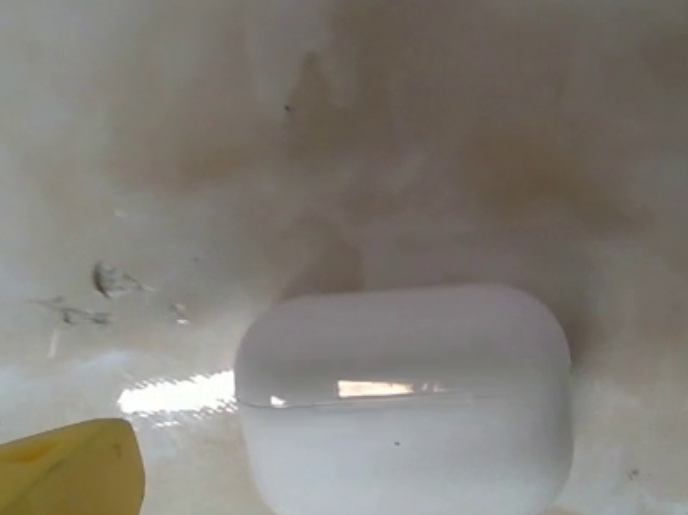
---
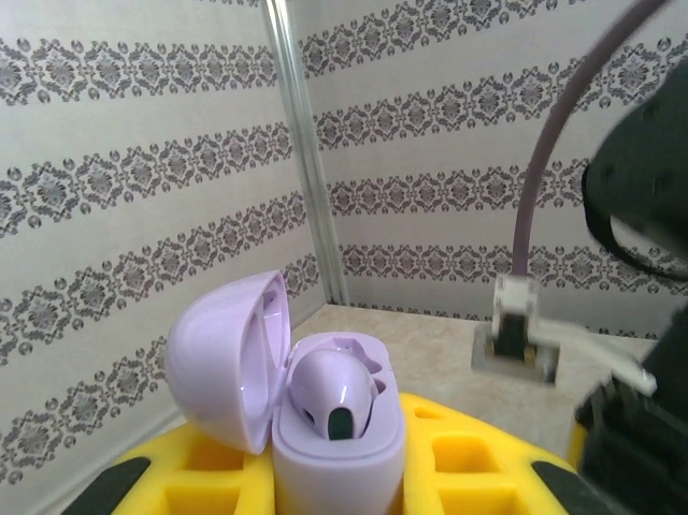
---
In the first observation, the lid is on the right.
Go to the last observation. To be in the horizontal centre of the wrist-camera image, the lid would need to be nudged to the right.
